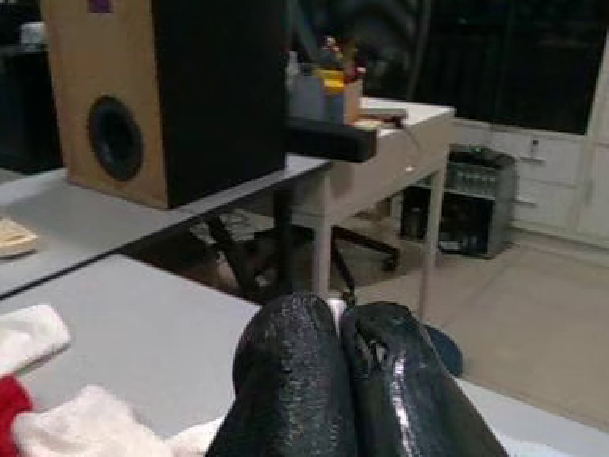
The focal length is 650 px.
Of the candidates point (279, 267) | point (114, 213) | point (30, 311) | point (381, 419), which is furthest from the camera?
point (279, 267)

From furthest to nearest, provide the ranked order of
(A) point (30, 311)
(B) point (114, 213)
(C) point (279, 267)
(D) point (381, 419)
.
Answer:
(C) point (279, 267) → (B) point (114, 213) → (A) point (30, 311) → (D) point (381, 419)

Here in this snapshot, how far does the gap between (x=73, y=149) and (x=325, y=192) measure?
0.415 metres

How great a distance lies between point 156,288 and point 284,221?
45.6 centimetres

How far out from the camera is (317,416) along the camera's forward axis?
6.4 cm

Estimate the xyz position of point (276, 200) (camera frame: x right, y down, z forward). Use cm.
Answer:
(-4.7, -4.4, 108.1)

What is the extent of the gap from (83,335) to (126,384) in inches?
3.71

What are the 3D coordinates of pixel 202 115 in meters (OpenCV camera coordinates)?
(-0.136, -0.148, 0.866)

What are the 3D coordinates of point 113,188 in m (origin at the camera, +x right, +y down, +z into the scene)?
(-0.267, -0.055, 0.899)

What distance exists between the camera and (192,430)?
1.296 ft

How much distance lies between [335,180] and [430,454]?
1.073 meters

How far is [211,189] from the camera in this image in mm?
910

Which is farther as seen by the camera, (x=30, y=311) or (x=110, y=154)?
(x=110, y=154)

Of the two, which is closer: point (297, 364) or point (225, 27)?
point (297, 364)

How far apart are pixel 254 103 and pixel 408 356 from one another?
2.928 ft

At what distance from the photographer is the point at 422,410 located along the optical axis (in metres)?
0.065

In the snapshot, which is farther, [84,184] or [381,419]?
[84,184]

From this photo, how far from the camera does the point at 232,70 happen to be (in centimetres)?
89.1

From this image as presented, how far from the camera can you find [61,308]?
0.606 meters

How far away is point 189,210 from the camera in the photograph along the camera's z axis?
2.831ft

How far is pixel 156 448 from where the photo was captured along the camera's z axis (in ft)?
1.248

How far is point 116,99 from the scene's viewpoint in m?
0.849
